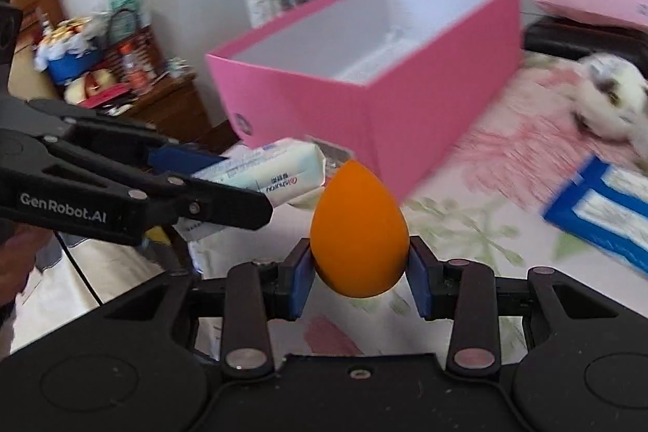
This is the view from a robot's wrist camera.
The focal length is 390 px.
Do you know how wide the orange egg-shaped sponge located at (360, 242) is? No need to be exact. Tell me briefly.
Close to 39 mm.
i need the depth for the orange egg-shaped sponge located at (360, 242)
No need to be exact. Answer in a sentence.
I'd estimate 125 mm.
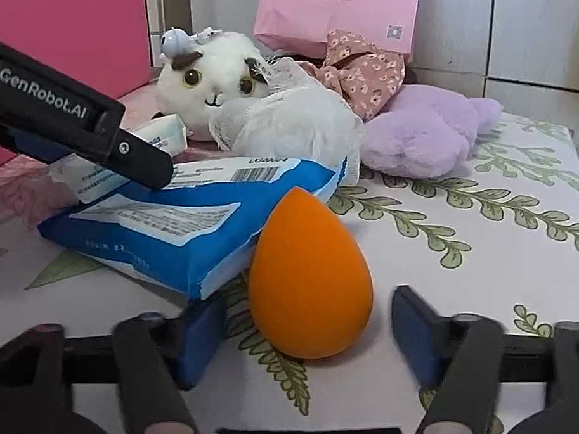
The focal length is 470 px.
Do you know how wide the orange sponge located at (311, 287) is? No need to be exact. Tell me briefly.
Close to 39 mm.
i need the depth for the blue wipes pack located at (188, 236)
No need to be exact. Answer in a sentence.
I'd estimate 149 mm.
